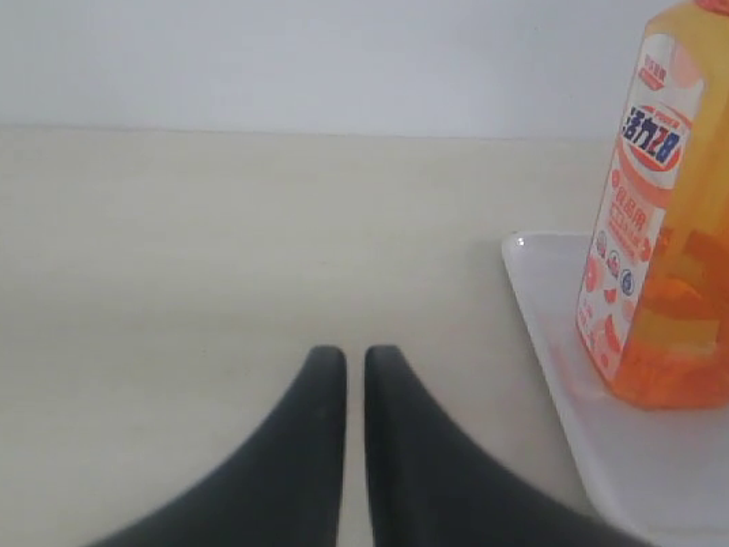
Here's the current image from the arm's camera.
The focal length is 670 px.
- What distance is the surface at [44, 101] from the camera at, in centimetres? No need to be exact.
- 64cm
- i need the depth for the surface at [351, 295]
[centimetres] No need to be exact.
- 45cm
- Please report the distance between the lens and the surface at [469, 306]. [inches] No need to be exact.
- 18in
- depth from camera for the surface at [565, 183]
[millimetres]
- 606mm
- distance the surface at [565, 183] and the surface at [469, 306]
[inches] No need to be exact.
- 9in
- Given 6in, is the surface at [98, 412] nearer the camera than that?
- No
